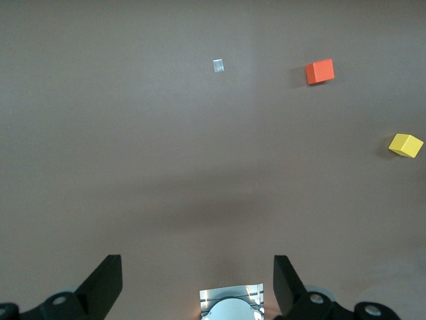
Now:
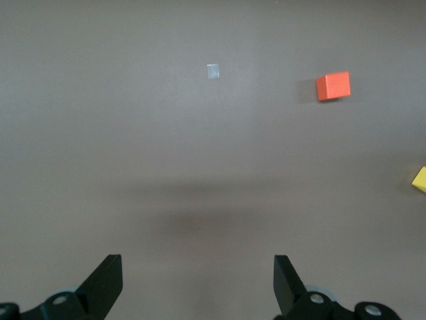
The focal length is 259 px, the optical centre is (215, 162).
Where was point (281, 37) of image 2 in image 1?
[274, 32]
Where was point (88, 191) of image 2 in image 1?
[117, 177]
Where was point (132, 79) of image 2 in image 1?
[149, 77]
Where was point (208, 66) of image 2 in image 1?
[214, 61]
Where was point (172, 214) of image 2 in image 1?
[192, 190]
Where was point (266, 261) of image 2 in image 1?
[273, 223]
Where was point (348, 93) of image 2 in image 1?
[332, 77]
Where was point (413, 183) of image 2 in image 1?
[390, 147]
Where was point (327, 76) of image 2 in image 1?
[315, 63]
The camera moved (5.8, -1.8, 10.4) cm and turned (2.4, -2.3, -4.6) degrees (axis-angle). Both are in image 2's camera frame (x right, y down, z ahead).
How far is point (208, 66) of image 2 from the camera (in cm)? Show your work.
In image 1: (214, 61)
Lens distortion: small
With the camera's turn undone = (214, 61) rotated by (-2.4, 2.3, 4.6) degrees = (232, 74)
Disparity in x = 232 − 208 = 24 px
Pixels from centre = 232 − 215 = 17 px
Depth = (focal length × move right − pixels from centre × move ahead) ÷ disparity = (259 × 5.8 − 17 × 10.4) ÷ 24 = (1502.2 − 176.8) ÷ 24 = 1325.4 ÷ 24 = 55.2 cm
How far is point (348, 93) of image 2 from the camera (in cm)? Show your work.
In image 1: (332, 77)
Lens distortion: small
With the camera's turn undone = (332, 77) rotated by (-2.4, 2.3, 4.6) degrees = (349, 97)
Disparity in y = 97 − 93 = 4 px, too small to triangulate
Depth ≈ 52.9 cm
